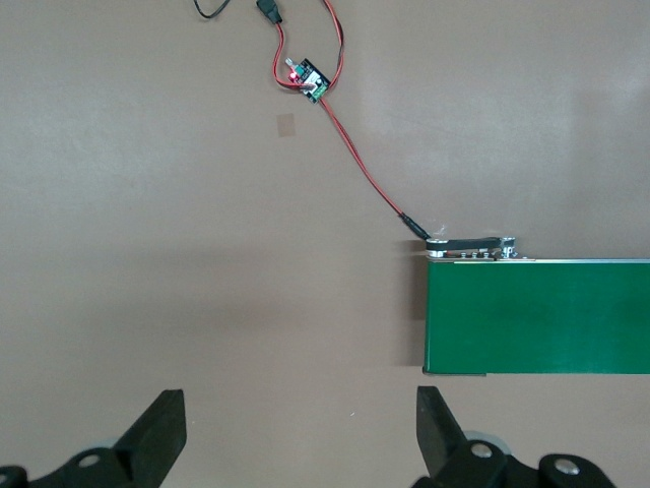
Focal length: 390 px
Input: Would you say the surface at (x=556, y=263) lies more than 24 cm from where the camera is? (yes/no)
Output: yes
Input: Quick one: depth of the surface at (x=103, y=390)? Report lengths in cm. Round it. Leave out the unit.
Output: 61
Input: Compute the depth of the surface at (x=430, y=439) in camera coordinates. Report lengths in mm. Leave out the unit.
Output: 132
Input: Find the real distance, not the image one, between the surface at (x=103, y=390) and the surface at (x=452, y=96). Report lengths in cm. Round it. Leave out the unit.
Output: 68
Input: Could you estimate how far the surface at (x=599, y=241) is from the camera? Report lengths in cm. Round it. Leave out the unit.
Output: 55
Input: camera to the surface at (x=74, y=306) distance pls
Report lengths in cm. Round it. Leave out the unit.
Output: 59
